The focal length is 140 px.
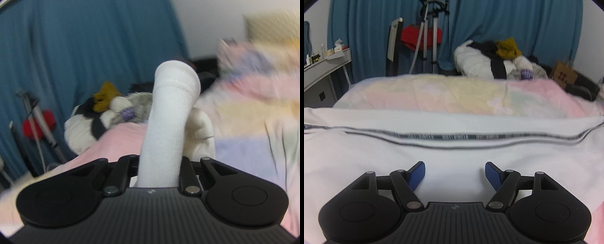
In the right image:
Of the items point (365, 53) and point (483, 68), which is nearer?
point (483, 68)

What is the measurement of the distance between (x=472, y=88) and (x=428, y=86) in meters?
0.143

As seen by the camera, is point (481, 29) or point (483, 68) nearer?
point (483, 68)

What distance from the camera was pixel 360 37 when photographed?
39.92 inches

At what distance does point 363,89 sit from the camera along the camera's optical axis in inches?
13.70

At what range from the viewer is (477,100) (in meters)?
0.400

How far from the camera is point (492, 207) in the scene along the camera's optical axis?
0.200 feet

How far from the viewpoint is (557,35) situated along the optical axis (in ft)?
3.633

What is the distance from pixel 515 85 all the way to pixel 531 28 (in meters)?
1.340

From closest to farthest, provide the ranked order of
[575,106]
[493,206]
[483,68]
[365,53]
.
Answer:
[493,206] < [575,106] < [483,68] < [365,53]

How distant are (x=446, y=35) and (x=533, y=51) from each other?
101.6 cm

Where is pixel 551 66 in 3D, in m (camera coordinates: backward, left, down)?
(-1.403, -1.251, -0.872)

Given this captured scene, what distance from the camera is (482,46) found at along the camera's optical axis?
1093mm

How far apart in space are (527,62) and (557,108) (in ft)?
2.415

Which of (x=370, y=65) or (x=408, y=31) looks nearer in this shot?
(x=408, y=31)

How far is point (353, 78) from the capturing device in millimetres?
1283

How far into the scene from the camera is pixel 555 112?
14.94 inches

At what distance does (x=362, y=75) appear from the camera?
50.72 inches

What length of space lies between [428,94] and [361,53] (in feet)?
4.822

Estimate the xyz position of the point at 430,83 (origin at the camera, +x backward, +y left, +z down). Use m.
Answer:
(-0.410, 0.080, -0.150)

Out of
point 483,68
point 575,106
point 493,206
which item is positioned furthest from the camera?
point 483,68

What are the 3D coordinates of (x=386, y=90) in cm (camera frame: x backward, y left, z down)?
(-34.5, 19.1, -11.6)

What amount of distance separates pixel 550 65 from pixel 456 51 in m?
1.278
